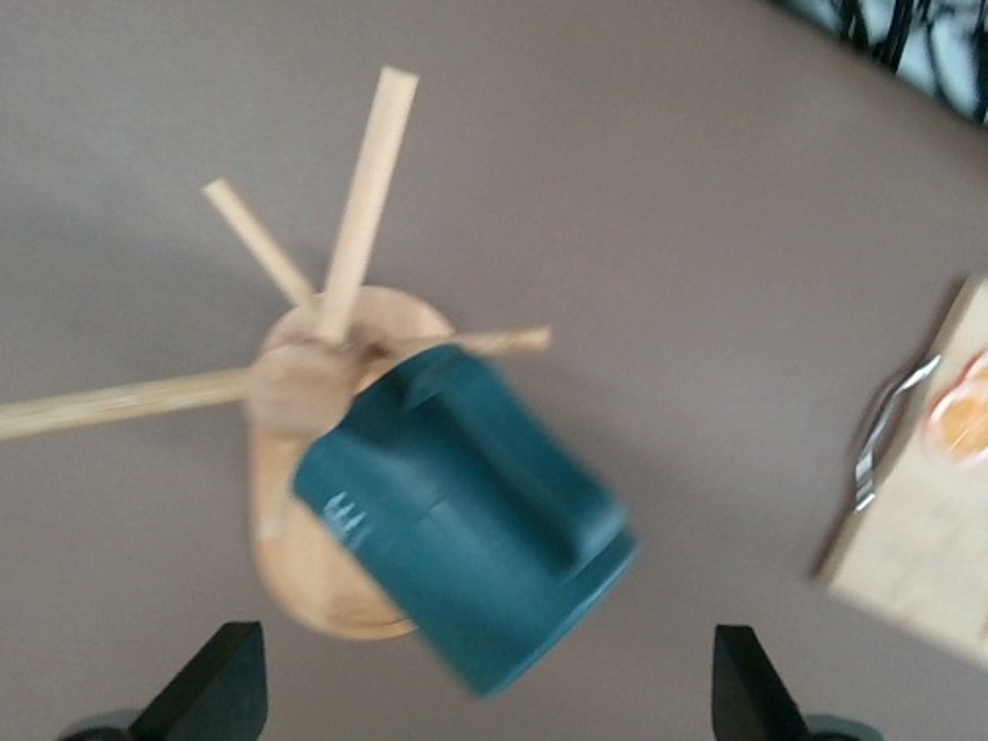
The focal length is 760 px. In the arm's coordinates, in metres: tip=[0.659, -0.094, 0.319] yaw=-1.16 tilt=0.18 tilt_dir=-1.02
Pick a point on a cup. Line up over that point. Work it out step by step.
Cup: at (464, 515)
Spot straight below the gripper: (463, 575)
Error right in the image: about 0.000 m
Error up in the image: about 0.017 m
Image right, in the arm's axes = (cos(yaw), sin(yaw)) = (cos(-1.16), sin(-1.16)) = (0.399, -0.917)
Image up, in the arm's axes = (-sin(yaw), cos(yaw)) = (0.917, 0.399)
Move = error right * image right + error up * image up = 0.000 * (0.399, -0.917) + 0.017 * (0.917, 0.399) = (0.016, 0.007) m
Target = tip + move = (0.659, -0.094) + (0.016, 0.007) = (0.675, -0.087) m
Distance to move = sqrt(0.016^2 + 0.007^2) = 0.017 m
Lined up before the move (within 0.02 m)? 0.017 < 0.02, so yes
